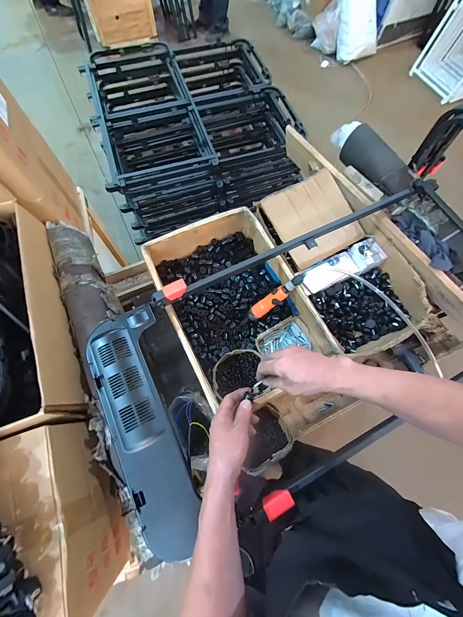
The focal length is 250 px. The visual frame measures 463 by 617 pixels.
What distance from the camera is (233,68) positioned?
5.980 ft

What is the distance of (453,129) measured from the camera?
2.505 ft

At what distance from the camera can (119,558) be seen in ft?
1.90

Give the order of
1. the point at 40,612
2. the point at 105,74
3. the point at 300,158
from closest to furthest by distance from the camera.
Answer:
the point at 40,612
the point at 300,158
the point at 105,74

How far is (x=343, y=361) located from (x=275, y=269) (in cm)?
40.6

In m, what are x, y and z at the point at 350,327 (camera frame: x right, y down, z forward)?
(0.381, 0.061, 0.815)

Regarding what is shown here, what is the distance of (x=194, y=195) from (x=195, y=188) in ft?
0.19

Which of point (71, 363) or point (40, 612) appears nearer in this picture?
point (40, 612)

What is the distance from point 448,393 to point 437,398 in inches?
0.67

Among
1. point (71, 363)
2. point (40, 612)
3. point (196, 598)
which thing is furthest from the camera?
point (71, 363)

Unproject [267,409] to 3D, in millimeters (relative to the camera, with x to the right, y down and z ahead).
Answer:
(102, 288, 728)

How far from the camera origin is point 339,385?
16.57 inches

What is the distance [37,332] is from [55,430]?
20.3 cm

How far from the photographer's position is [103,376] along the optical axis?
1.760 ft

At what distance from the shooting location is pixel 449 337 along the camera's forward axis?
882 millimetres

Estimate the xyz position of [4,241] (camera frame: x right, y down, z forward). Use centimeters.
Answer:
(-54.4, -16.0, 61.0)

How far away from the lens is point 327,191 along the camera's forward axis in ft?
2.73

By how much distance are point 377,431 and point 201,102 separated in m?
1.85

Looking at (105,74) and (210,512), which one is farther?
(105,74)

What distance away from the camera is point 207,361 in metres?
0.75

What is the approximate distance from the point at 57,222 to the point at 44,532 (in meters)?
0.74

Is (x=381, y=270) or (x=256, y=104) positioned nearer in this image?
(x=381, y=270)

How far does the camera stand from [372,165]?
2.890ft
